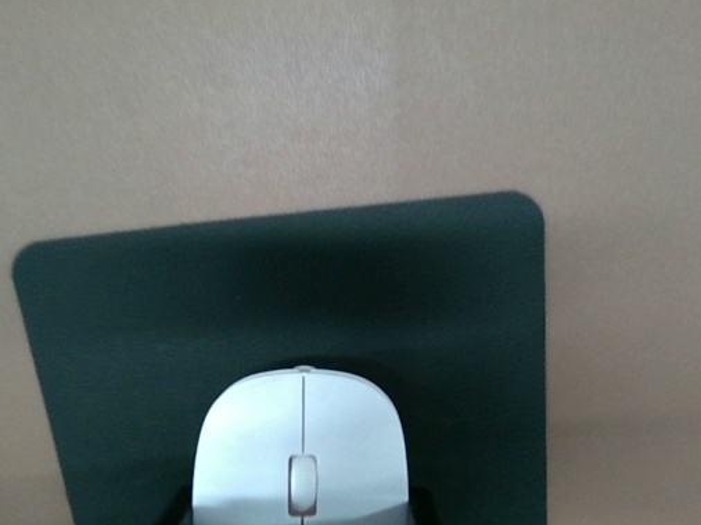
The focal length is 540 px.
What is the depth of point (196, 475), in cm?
14.6
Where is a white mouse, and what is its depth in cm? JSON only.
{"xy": [299, 499], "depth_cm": 14.6}
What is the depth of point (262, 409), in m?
0.15
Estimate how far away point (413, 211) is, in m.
0.16
